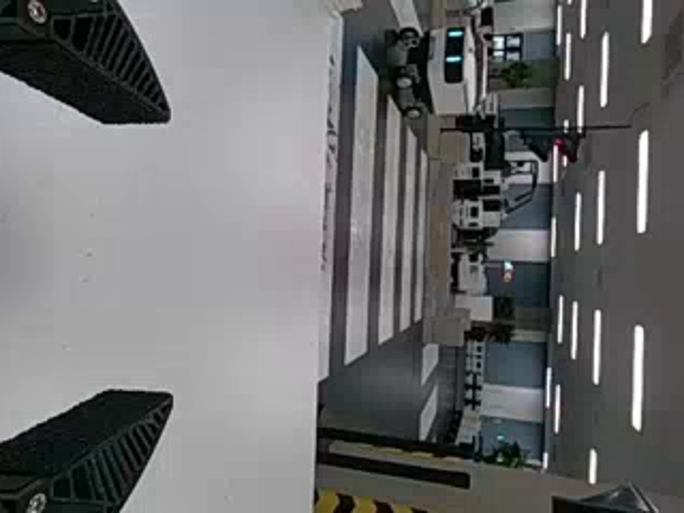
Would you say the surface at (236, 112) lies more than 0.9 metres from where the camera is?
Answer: no
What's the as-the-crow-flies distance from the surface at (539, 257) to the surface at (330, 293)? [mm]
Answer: 10619 millimetres
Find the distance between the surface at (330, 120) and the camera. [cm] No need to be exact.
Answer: 277 centimetres
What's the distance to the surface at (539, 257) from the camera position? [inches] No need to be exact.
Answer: 477 inches
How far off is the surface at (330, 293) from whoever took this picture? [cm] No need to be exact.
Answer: 287 centimetres
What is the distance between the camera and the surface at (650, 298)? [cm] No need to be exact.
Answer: 524 centimetres
